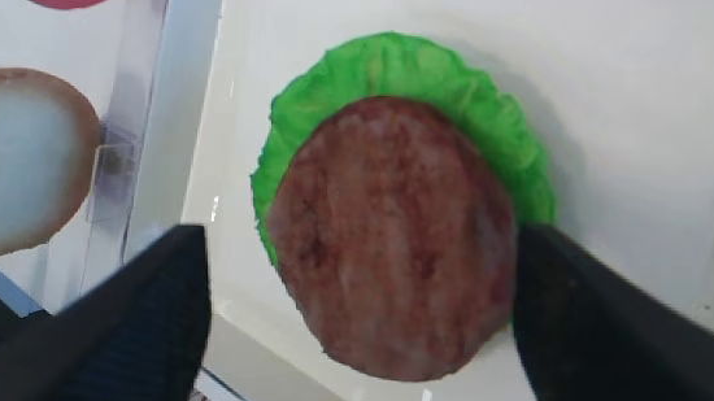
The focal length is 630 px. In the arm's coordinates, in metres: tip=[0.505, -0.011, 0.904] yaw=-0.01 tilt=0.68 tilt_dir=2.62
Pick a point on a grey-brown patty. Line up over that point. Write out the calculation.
Grey-brown patty: pixel (392, 222)
Spot straight below the gripper: (530, 201)
Gap right in the picture ≈ -0.035 m
Gap up in the picture ≈ -0.007 m
Picture right, in the arm's axes = (cos(yaw), sin(yaw)) = (cos(-0.01), sin(-0.01)) = (1.000, -0.010)
Picture up, in the arm's axes = (-sin(yaw), cos(yaw)) = (0.010, 1.000)
Move = gap right × picture right + gap up × picture up = -0.035 × (1.000, -0.010) + (-0.007) × (0.010, 1.000) = (-0.035, -0.007) m
Goal = tip + move = (0.505, -0.011) + (-0.035, -0.007) = (0.470, -0.018) m
Distance to move = √((-0.035)² + (-0.007)²) = 0.036 m
Lined up before the move (within 0.02 m)? 0.036 ≥ 0.02, so no
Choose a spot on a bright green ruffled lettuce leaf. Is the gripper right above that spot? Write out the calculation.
Bright green ruffled lettuce leaf: pixel (383, 64)
Spot straight below the gripper: (530, 201)
Gap right in the picture ≈ -0.055 m
Gap up in the picture ≈ 0.043 m
Picture right, in the arm's axes = (cos(yaw), sin(yaw)) = (cos(-0.01), sin(-0.01)) = (1.000, -0.010)
Picture up, in the arm's axes = (-sin(yaw), cos(yaw)) = (0.010, 1.000)
Move = gap right × picture right + gap up × picture up = -0.055 × (1.000, -0.010) + 0.043 × (0.010, 1.000) = (-0.055, 0.044) m
Goal = tip + move = (0.505, -0.011) + (-0.055, 0.044) = (0.450, 0.033) m
Distance to move = √((-0.055)² + 0.044²) = 0.070 m
Lined up (within 0.02 m)? 0.070 ≥ 0.02, so no
